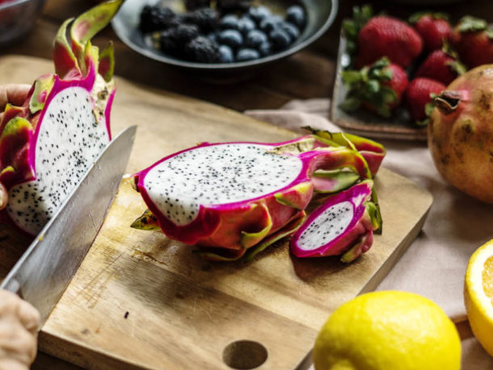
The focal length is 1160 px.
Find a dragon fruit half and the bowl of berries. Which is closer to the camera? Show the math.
Dragon fruit half: pixel (243, 192), depth ≈ 65.1 cm
Bowl of berries: pixel (225, 13), depth ≈ 85.9 cm
Depths: 65.1 < 85.9
Answer: dragon fruit half
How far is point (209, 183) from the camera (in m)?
0.663
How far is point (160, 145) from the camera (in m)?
0.752
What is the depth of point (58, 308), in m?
0.649
